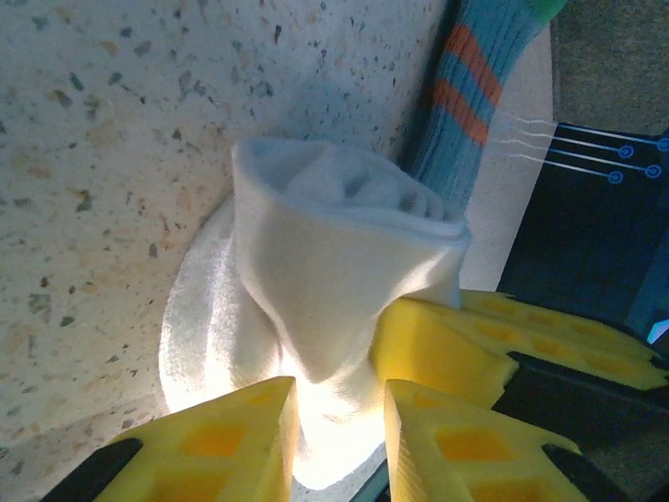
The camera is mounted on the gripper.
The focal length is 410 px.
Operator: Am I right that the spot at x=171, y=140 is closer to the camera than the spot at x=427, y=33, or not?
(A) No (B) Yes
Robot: (B) Yes
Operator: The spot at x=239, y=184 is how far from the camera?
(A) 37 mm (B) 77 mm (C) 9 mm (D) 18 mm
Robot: (B) 77 mm
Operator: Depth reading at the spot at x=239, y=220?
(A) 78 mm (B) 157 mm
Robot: (A) 78 mm
